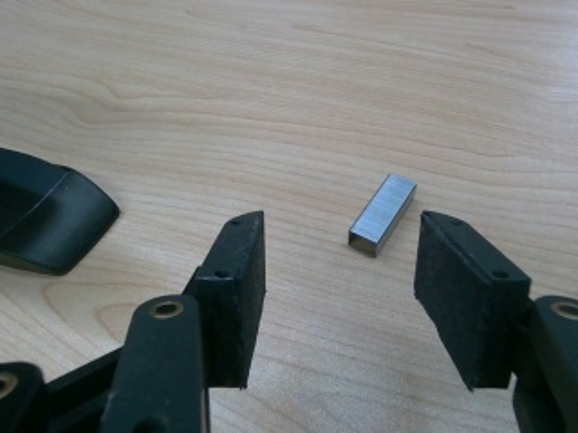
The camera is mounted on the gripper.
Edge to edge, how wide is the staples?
0.5 inches
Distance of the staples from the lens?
6.1 inches
